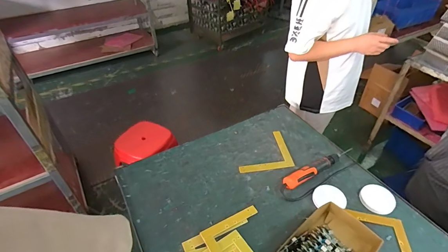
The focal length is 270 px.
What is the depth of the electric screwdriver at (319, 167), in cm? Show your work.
Edges: (285, 188), (352, 148)
Real size across the view ≈ 26.7 cm
Size in pixels = √((352 - 285)² + (188 - 148)²) = 78 px
Distance = focal length × real size / size in pixels = 270 × 26.7 / 78 = 92.4 cm
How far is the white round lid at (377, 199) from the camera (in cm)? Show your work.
Edges: (359, 199), (395, 199)
Real size across the view ≈ 11.2 cm
Size in pixels = 395 - 359 = 36 px
Distance = focal length × real size / size in pixels = 270 × 11.2 / 36 = 84.0 cm
